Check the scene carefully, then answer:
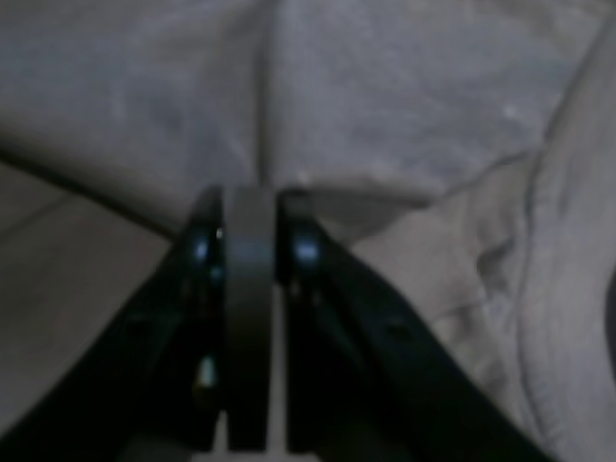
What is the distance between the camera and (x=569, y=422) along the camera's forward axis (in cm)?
19.4

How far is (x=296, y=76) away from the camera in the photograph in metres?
0.17

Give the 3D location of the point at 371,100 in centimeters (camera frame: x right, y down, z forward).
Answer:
(1.7, -3.6, 17.7)

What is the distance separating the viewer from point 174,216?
6.72 inches

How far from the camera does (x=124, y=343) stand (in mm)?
76

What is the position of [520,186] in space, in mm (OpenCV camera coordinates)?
(62, -13, 187)

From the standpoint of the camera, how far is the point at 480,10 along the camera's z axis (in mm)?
179

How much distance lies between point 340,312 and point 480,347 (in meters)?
0.11

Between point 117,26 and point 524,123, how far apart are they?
0.384 ft

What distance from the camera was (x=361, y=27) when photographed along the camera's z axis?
0.571 ft

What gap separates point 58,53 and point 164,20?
0.096 feet

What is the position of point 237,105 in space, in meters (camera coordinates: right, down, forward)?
(-0.020, -0.034, 0.170)

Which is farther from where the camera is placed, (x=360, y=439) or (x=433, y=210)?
(x=433, y=210)

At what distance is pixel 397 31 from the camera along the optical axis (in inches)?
6.92

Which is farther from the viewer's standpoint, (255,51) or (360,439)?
(255,51)

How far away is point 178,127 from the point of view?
0.551ft

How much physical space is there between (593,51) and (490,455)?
0.520 feet

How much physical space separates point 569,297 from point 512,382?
0.104 ft

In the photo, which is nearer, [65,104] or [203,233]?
[203,233]

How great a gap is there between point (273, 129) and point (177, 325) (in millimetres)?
102

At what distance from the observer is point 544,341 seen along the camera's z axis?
0.19 meters
